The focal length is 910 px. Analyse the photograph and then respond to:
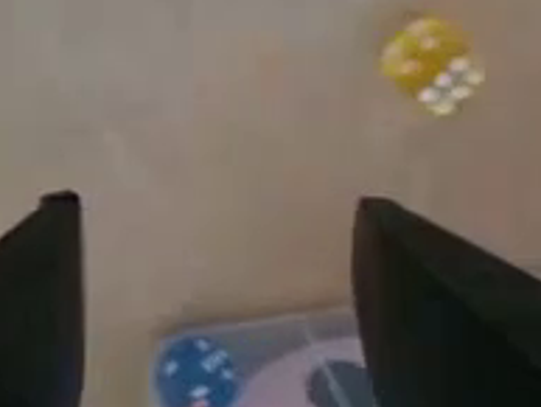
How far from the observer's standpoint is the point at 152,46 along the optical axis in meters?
0.16

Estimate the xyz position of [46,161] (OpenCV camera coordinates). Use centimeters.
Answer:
(-4.3, -0.8, 17.2)

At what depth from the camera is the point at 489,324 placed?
0.255 feet

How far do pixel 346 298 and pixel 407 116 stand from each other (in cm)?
5.0

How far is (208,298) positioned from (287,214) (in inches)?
1.08

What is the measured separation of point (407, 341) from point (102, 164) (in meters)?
0.10

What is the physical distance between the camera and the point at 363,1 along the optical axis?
0.17m

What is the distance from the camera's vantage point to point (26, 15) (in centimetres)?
15.2

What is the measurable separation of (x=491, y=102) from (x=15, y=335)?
0.461 ft

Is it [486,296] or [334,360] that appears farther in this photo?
[334,360]

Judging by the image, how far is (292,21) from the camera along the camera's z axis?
0.17 meters

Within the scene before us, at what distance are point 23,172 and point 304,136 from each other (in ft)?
0.18

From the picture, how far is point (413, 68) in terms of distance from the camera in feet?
0.59

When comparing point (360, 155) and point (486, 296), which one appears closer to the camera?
point (486, 296)

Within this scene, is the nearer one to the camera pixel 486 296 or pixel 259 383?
pixel 486 296

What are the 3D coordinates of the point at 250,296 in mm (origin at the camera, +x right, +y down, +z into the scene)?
(-5, 20, 210)

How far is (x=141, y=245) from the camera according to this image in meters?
0.19

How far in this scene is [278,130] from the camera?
18.2 centimetres

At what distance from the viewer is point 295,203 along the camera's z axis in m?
0.20

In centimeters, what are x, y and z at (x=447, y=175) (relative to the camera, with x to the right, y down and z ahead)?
(3.7, -0.7, 20.2)
